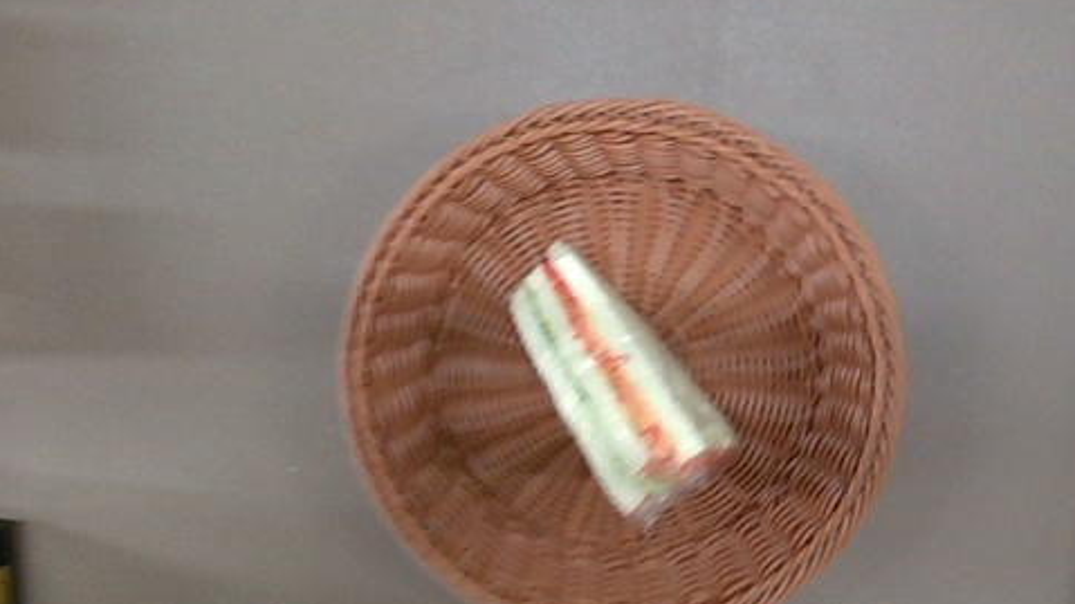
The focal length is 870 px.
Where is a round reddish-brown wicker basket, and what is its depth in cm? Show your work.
Position in the image: (420, 445)
Endpoints: (342, 372), (903, 372)
Size in pixels = 903 − 342 = 561 px
Physical size ≈ 29.0 cm
Distance = focal length × physical size ÷ size in pixels = 870 × 29.0 ÷ 561 = 45.0 cm
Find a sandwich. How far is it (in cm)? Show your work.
Position in the image: (618, 382)
Endpoints: (561, 417), (656, 339)
Size in pixels = √((656 − 561)² + (417 − 339)²) = 123 px
Physical size ≈ 6.0 cm
Distance = focal length × physical size ÷ size in pixels = 870 × 6.0 ÷ 123 = 42.4 cm
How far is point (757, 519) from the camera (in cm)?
49.8
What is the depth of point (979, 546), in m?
0.523
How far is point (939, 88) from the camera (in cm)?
47.2
